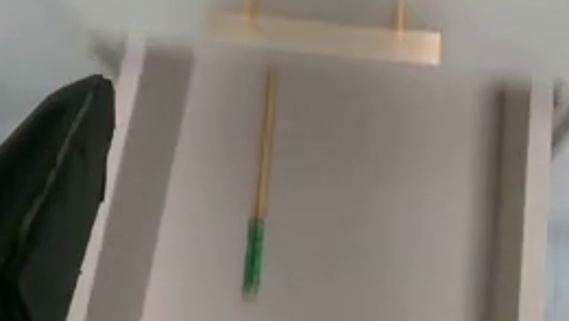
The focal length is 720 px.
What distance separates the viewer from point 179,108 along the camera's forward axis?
2.240ft

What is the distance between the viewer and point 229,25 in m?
0.439

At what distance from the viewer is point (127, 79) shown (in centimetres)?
57.4

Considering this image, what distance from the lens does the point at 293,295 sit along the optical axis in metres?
0.664

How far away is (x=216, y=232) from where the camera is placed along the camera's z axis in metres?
0.683

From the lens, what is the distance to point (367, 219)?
667mm

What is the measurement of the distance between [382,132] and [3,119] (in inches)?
16.11

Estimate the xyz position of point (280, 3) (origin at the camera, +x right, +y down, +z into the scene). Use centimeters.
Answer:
(-0.2, -9.3, 41.7)

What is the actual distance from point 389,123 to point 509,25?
0.270m

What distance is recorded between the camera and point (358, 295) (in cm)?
65.6

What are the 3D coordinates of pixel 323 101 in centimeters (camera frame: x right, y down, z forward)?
(3.9, -5.8, 68.8)

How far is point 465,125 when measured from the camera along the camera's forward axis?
0.657 meters

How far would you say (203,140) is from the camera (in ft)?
2.291

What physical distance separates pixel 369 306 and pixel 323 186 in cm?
11.8

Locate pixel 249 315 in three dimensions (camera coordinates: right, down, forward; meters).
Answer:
(-0.030, 0.140, 0.666)

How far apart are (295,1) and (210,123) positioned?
30.3 cm

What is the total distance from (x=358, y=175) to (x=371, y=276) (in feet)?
0.307

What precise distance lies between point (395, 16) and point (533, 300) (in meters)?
0.241
